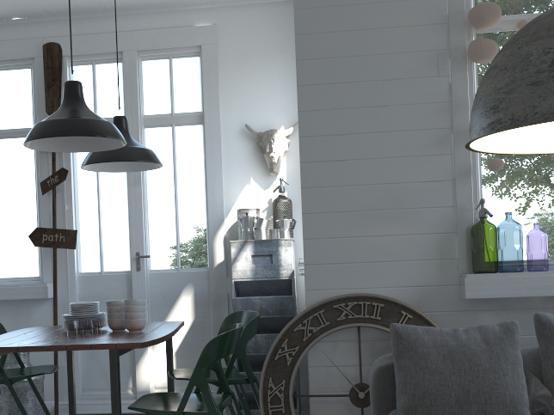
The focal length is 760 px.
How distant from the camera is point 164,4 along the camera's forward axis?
272 inches

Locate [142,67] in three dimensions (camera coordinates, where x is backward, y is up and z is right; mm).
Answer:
(-7028, 1281, -1236)

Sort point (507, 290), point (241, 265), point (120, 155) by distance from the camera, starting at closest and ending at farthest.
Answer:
point (507, 290) → point (120, 155) → point (241, 265)

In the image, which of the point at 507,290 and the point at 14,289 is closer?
the point at 507,290

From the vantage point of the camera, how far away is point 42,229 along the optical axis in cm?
670

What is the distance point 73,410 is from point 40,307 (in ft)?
5.12

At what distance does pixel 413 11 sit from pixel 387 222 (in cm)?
120

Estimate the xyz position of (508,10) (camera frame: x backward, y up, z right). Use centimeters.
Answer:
(-453, 111, 131)

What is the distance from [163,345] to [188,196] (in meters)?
1.38

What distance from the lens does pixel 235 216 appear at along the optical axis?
22.4ft

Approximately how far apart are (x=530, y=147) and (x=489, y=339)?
1.93 meters

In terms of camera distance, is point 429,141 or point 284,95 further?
point 284,95

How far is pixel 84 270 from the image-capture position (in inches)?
273

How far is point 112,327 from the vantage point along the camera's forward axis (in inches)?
191

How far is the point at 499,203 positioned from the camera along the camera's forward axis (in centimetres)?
446

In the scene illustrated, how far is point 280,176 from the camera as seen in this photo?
22.4 ft

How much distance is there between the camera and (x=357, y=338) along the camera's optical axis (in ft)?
14.4

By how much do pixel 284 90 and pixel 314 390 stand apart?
327cm

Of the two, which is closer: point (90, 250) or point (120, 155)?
point (120, 155)

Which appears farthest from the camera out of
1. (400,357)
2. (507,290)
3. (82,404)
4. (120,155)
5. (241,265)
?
(82,404)

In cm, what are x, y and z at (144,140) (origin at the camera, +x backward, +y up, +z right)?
(-697, 61, -121)

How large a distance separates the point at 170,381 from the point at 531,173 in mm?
2888

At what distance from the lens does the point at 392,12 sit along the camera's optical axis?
450 cm
